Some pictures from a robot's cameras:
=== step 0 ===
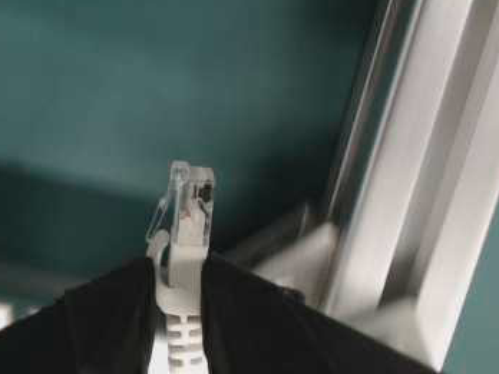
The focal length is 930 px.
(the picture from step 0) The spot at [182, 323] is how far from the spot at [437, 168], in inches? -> 2.8
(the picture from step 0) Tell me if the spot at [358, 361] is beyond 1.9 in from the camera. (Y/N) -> Y
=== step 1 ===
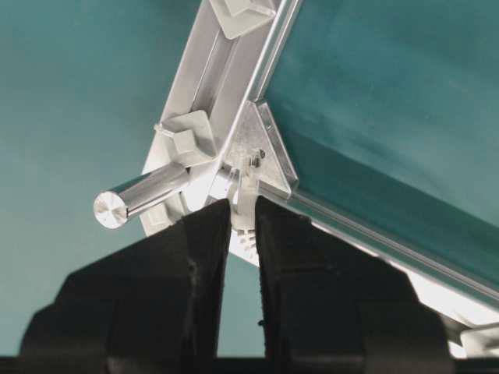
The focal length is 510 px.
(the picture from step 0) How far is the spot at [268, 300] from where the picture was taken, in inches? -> 4.6
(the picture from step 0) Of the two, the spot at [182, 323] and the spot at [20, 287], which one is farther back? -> spot at [20, 287]
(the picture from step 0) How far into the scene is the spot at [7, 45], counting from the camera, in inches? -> 8.4
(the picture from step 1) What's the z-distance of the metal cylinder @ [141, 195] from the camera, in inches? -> 6.5
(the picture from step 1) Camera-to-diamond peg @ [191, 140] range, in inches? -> 7.6
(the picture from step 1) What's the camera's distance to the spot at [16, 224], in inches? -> 10.9
